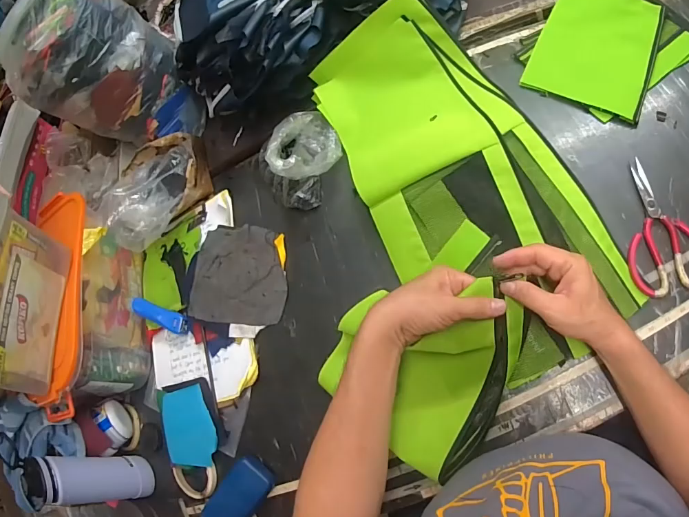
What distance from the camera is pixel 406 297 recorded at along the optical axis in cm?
42.2

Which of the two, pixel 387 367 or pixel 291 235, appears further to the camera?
pixel 291 235

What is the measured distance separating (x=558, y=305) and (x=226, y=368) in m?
0.48

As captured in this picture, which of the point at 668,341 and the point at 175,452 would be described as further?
the point at 175,452

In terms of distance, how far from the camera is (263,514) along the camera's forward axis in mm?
540

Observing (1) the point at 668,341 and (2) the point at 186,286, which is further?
(2) the point at 186,286

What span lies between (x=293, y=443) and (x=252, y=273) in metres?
0.25

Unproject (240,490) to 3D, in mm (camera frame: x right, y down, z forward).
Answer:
(-174, 327, 536)

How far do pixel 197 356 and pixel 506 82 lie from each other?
65.1 centimetres

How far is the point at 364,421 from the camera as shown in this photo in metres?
0.40

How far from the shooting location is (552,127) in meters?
0.53

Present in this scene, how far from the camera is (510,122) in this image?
50.4cm

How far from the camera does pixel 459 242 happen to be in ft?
1.67

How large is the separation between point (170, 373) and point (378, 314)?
42.6 cm

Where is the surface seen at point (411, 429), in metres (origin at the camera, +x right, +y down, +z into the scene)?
(0.072, 0.208, 0.479)

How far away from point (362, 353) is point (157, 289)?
455 millimetres

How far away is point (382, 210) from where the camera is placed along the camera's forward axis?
55.2 cm

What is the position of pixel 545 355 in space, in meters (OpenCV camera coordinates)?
(0.231, 0.117, 0.444)

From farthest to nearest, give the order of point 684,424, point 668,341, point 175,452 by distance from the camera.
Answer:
point 175,452, point 668,341, point 684,424

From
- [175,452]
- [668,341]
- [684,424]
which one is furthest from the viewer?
[175,452]

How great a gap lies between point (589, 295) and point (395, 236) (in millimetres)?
255

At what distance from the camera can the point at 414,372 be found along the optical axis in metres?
0.51

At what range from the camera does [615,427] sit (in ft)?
1.40
